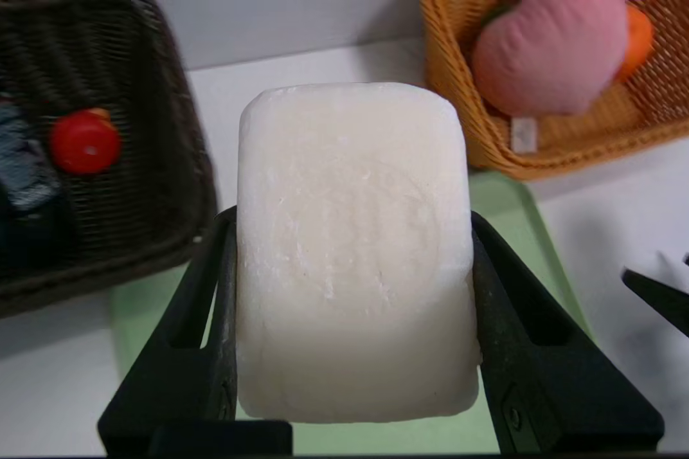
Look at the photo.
Input: Depth reading at the white soap bar near (357, 346), in inches? Number only.
Output: 3.5
Input: What's the physical length of the white soap bar near (357, 346), in inches? Number only.
Output: 3.1
Input: The white soap bar near (357, 346) — how wide is it in reality, in inches? Number only.
Output: 2.1
Input: Estimate the camera's range to the green tray near (454, 434). Report lengths in inches. Number only.
Output: 13.0
Input: How much distance separates the camera from the dark brown rectangular wicker basket near (80, 52), in inches? Number only.
Output: 12.0
